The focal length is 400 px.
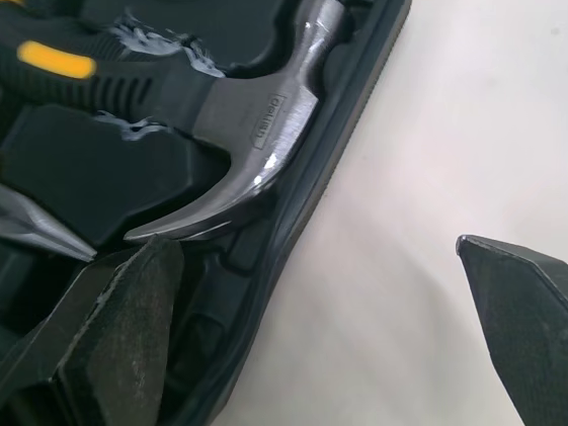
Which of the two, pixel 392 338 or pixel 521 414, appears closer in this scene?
pixel 521 414

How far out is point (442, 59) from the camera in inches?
5.03

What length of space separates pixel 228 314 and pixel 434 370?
5.8 centimetres

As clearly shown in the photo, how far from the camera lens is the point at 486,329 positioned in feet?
0.287

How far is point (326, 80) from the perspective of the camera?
4.82 inches

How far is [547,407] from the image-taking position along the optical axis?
0.219ft

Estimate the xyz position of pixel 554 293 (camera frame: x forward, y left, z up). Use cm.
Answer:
(6.4, -4.4, -1.3)

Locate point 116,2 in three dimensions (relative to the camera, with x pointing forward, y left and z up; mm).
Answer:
(146, 61, 77)

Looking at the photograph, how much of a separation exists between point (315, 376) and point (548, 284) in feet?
0.217

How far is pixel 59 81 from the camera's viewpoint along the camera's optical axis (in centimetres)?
13.7

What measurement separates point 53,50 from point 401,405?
0.161 metres

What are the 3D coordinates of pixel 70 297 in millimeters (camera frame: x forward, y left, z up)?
(66, 35, -14)

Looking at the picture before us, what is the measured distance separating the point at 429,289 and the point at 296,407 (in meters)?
0.050

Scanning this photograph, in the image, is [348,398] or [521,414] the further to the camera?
[348,398]

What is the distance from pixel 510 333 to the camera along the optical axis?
0.076 metres

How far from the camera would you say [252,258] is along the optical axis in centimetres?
11.5

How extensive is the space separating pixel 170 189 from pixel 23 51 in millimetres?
83

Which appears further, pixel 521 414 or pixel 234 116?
pixel 234 116

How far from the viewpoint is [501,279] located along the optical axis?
0.079 metres

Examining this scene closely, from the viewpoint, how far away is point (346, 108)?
0.117 meters
